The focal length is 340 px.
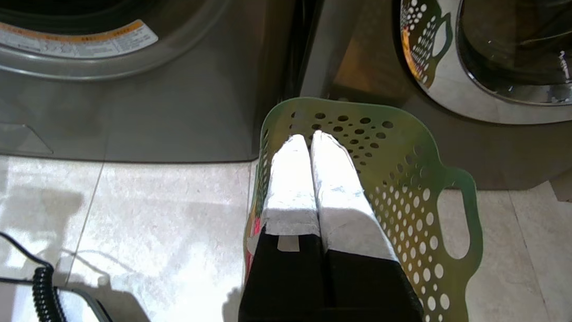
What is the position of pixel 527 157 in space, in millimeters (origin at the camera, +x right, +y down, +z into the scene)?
(527, -8, 738)

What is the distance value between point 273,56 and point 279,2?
101 mm

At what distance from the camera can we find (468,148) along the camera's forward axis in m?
0.695

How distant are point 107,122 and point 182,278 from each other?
34.3 cm

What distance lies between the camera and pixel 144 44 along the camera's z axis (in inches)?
20.29

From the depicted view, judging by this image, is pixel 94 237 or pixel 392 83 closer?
pixel 392 83

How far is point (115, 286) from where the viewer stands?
660mm

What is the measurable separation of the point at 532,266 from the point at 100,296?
969mm

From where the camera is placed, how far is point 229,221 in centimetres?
75.6

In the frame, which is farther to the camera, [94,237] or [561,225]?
[561,225]

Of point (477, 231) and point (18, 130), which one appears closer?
point (477, 231)

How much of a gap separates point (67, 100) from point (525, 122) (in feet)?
2.625

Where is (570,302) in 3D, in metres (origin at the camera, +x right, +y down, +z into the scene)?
(0.660, 0.328, 0.787)

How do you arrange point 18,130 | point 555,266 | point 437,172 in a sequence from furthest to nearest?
point 555,266, point 18,130, point 437,172

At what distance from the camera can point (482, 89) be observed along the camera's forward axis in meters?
0.516

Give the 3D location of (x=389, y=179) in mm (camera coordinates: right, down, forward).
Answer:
(202, 35, 670)

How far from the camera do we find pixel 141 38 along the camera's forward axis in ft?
1.670

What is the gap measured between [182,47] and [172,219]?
39.2cm

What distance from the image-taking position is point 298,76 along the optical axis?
585mm

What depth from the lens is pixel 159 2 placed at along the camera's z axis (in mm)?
467

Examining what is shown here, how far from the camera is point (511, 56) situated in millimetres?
489

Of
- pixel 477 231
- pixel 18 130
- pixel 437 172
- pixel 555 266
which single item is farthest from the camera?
pixel 555 266

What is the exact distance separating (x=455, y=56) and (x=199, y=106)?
427 millimetres
